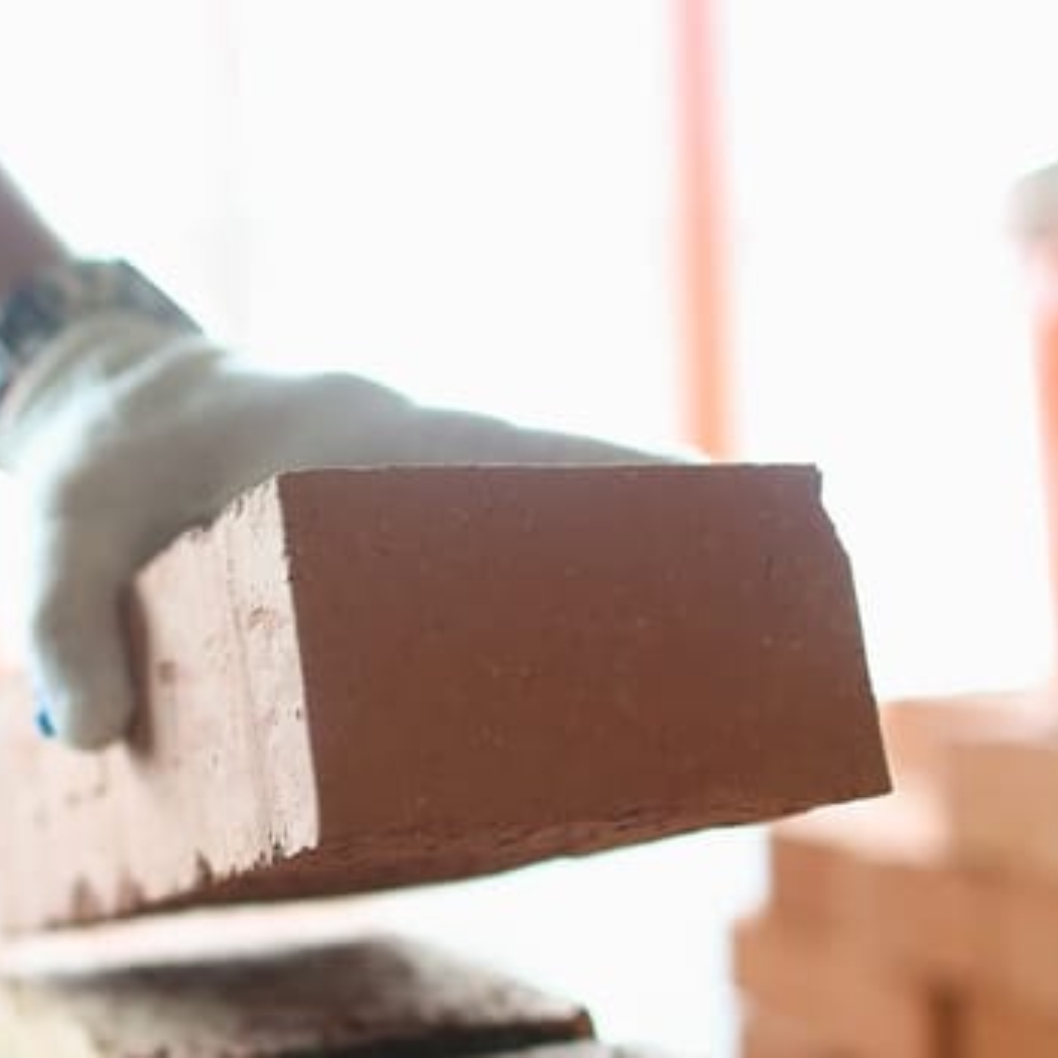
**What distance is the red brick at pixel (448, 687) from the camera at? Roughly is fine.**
24 in

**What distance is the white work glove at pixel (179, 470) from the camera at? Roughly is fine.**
27 in

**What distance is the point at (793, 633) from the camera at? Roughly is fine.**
25 in

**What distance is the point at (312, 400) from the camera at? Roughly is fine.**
27 in

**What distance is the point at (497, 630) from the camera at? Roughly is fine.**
24 in

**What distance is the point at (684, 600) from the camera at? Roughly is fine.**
25 in

